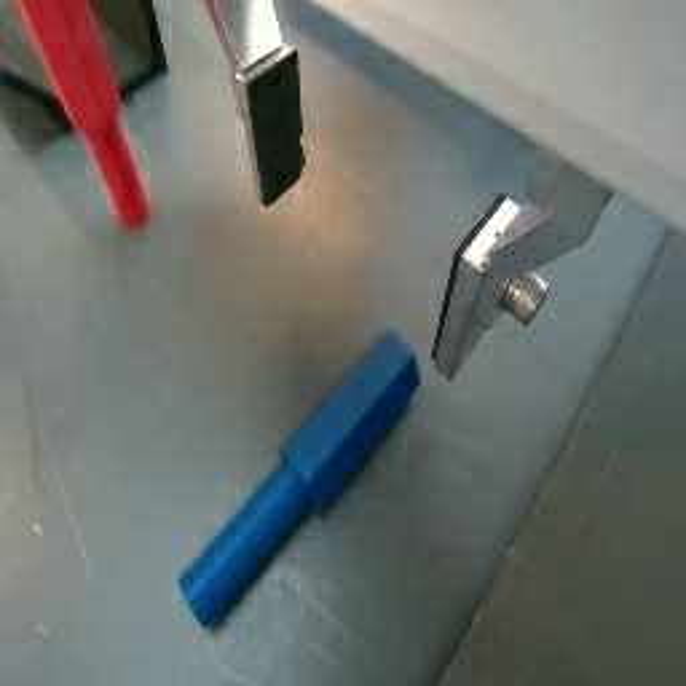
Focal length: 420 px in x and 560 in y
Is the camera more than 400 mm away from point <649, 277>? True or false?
False.
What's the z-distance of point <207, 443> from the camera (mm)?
164 mm.
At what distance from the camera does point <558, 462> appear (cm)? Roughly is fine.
15 cm.
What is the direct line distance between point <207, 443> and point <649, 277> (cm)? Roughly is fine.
20 cm.
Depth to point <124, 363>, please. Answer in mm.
177 mm.
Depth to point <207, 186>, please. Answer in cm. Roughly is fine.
22 cm.
